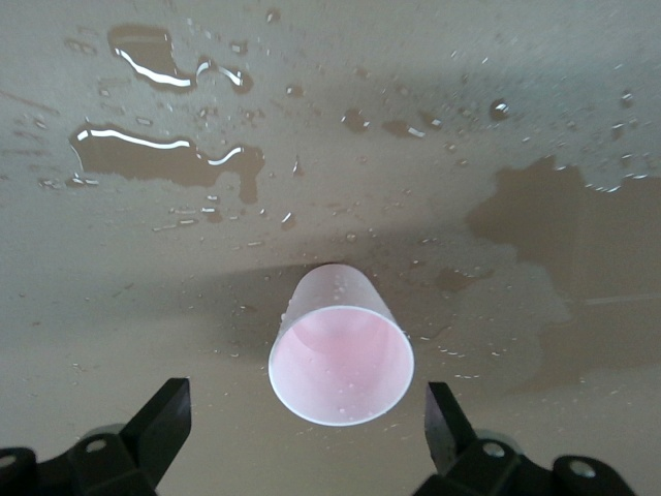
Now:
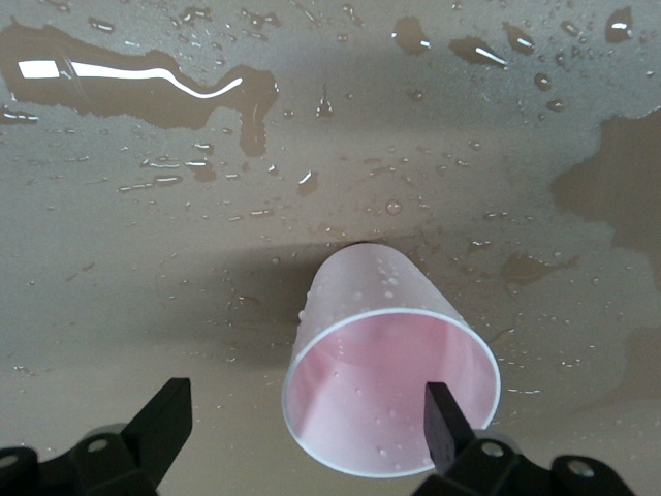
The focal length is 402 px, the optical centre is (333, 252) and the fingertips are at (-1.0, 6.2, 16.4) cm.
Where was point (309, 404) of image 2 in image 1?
[289, 377]
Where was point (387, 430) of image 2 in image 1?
[346, 396]
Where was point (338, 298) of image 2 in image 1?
[304, 302]
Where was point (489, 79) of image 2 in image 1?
[412, 146]
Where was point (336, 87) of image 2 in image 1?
[305, 156]
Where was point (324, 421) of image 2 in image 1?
[300, 389]
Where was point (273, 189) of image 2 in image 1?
[263, 227]
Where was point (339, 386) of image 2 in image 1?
[312, 368]
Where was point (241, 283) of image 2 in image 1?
[241, 296]
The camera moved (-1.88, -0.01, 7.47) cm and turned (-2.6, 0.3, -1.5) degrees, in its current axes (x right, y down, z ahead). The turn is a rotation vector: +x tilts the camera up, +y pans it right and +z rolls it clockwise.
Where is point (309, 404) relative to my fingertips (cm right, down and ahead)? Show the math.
Match in image 1: (289, 377)
Lens distortion: small
Corrected for the turn = (289, 377) rotated by (2.6, -0.3, 1.5) degrees = (284, 356)
Parallax in y = 356 − 404 = -48 px
Pixels from centre = 356 − 252 = 104 px
Depth = (focal length × move down − pixels from centre × move ahead) / parallax = (402 × (-0.01) − 104 × 7.47) / (-48) = (-4.02 − 776.88) / (-48) = -780.9 / (-48) = 16.3 cm
Right of the camera = (x − centre x) × depth / focal length = (309 − 333) × 16.3 / 402 = -1.0 cm
Down from the camera = (y − centre y) × depth / focal length = (404 − 252) × 16.3 / 402 = 6.2 cm
From the fingertips = (right, down, depth) − fingertips = (-1.0, 6.2, 16.3) − (-1.0, 6.2, 16.4) = (0.0, 0.0, -0.1) cm
Between the fingers? yes
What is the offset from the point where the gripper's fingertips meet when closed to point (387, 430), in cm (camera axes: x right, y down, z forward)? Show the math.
Match in image 1: (346, 396)
Lens distortion: small
Corrected for the turn = (346, 396) rotated by (2.6, -0.3, 1.5) degrees = (340, 376)
Parallax in y = 376 − 430 = -54 px
Pixels from centre = 376 − 252 = 124 px
Depth = (focal length × move down − pixels from centre × move ahead) / parallax = (402 × (-0.01) − 124 × 7.47) / (-54) = (-4.02 − 926.28) / (-54) = -930.3 / (-54) = 17.2 cm
Right of the camera = (x − centre x) × depth / focal length = (387 − 333) × 17.2 / 402 = 2.3 cm
Down from the camera = (y − centre y) × depth / focal length = (430 − 252) × 17.2 / 402 = 7.6 cm
From the fingertips = (right, down, depth) − fingertips = (2.3, 7.6, 17.2) − (-1.0, 6.2, 16.4) = (3.3, 1.4, 0.8) cm
Between the fingers? maybe
